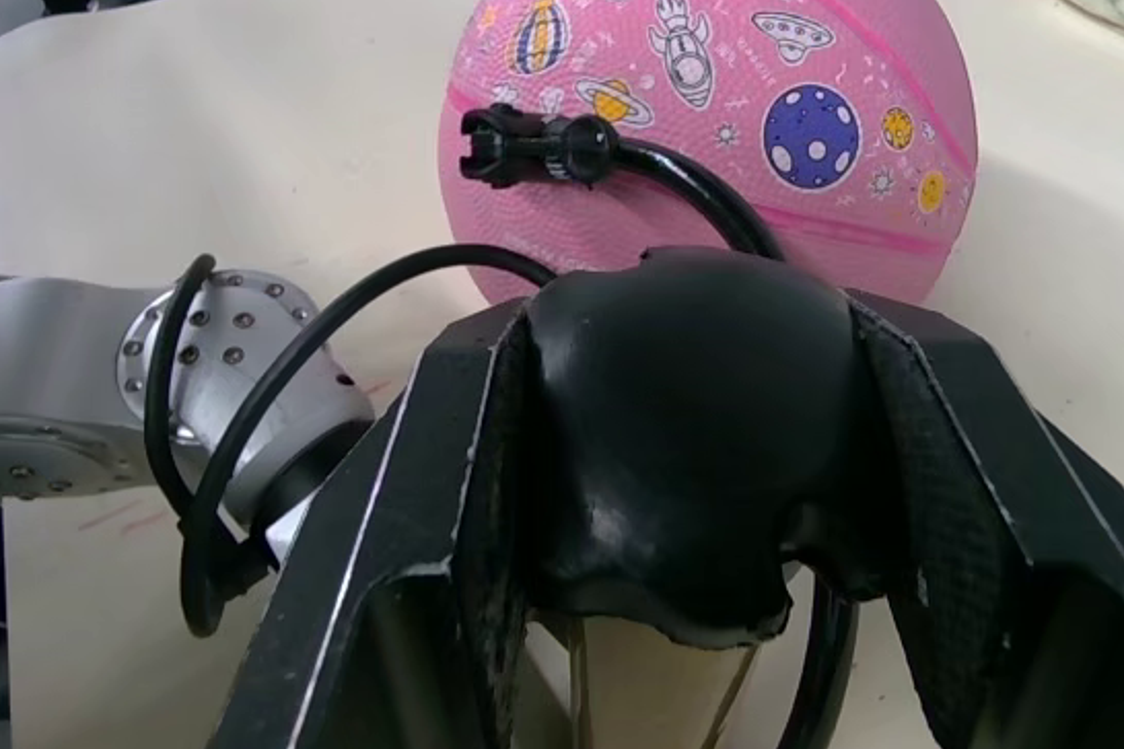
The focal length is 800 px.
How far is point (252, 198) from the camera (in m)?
0.44
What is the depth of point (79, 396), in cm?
22.1
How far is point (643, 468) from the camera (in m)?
0.07
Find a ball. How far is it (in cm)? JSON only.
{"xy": [735, 21], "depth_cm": 20.8}
